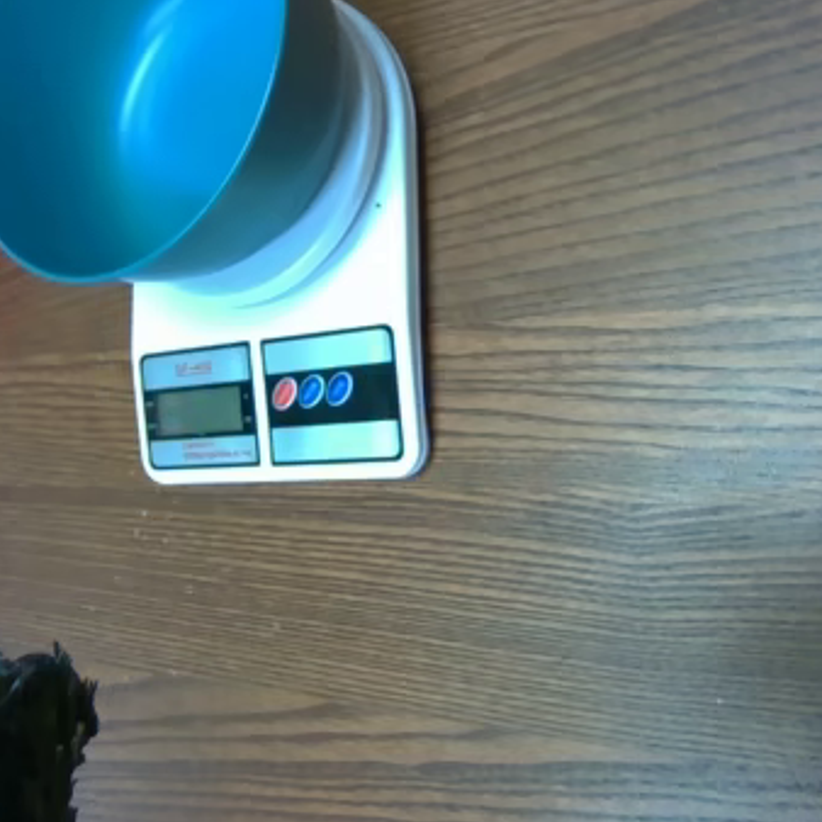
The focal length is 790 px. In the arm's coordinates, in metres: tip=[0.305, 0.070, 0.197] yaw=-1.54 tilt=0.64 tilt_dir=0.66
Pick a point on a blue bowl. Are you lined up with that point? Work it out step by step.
Blue bowl: at (151, 83)
Spot straight below the gripper: (708, 546)
Error right in the picture ≈ -0.232 m
Error up in the picture ≈ 0.199 m
Picture right, in the arm's axes = (cos(yaw), sin(yaw)) = (cos(-1.54), sin(-1.54)) = (0.031, -1.000)
Picture up, in the arm's axes = (-sin(yaw), cos(yaw)) = (1.000, 0.031)
Move = error right × picture right + error up × picture up = -0.232 × (0.031, -1.000) + 0.199 × (1.000, 0.031) = (0.192, 0.238) m
New position = tip + move = (0.305, 0.070) + (0.192, 0.238) = (0.497, 0.308) m
Length of the move = √(0.192² + 0.238²) = 0.306 m
Lined up (within 0.02 m)? 0.306 ≥ 0.02, so no
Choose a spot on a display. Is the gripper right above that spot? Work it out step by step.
Display: at (200, 412)
Spot straight below the gripper: (708, 546)
Error right in the picture ≈ -0.223 m
Error up in the picture ≈ 0.053 m
Picture right, in the arm's axes = (cos(yaw), sin(yaw)) = (cos(-1.54), sin(-1.54)) = (0.031, -1.000)
Picture up, in the arm's axes = (-sin(yaw), cos(yaw)) = (1.000, 0.031)
Move = error right × picture right + error up × picture up = -0.223 × (0.031, -1.000) + 0.053 × (1.000, 0.031) = (0.046, 0.225) m
New position = tip + move = (0.305, 0.070) + (0.046, 0.225) = (0.351, 0.295) m
Length of the move = √(0.046² + 0.225²) = 0.230 m
Lined up (within 0.02 m)? 0.230 ≥ 0.02, so no
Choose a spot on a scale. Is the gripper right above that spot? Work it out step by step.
Scale: at (276, 341)
Spot straight below the gripper: (708, 546)
Error right in the picture ≈ -0.179 m
Error up in the picture ≈ 0.083 m
Picture right, in the arm's axes = (cos(yaw), sin(yaw)) = (cos(-1.54), sin(-1.54)) = (0.031, -1.000)
Picture up, in the arm's axes = (-sin(yaw), cos(yaw)) = (1.000, 0.031)
Move = error right × picture right + error up × picture up = -0.179 × (0.031, -1.000) + 0.083 × (1.000, 0.031) = (0.077, 0.182) m
New position = tip + move = (0.305, 0.070) + (0.077, 0.182) = (0.382, 0.252) m
Length of the move = √(0.077² + 0.182²) = 0.198 m
Lined up (within 0.02 m)? 0.198 ≥ 0.02, so no
